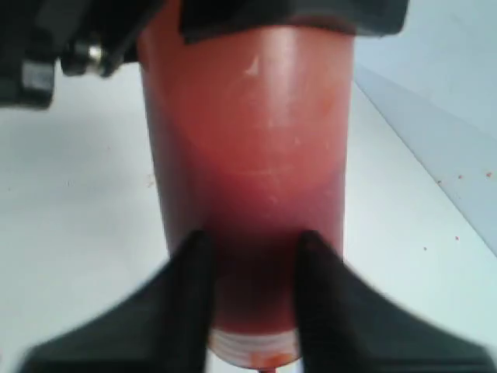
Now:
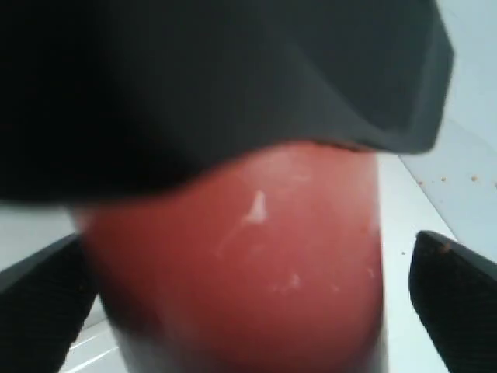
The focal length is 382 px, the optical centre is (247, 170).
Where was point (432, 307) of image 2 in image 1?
on the gripper
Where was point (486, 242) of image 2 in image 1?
out of view
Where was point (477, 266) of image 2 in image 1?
on the gripper
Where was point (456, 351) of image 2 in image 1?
on the gripper
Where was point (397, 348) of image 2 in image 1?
hidden
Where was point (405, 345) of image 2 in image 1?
hidden
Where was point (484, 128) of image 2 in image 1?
out of view
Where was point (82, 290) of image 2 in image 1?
on the gripper
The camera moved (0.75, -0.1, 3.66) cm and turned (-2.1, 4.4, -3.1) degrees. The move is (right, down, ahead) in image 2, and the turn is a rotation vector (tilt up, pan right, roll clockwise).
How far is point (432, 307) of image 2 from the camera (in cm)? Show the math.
Same point in image 1: it moves with the camera, so can't triangulate
Depth ≈ 10.9 cm
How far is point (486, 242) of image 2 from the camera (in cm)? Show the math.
Same point in image 1: out of view, so can't triangulate
Depth ≈ 38.2 cm
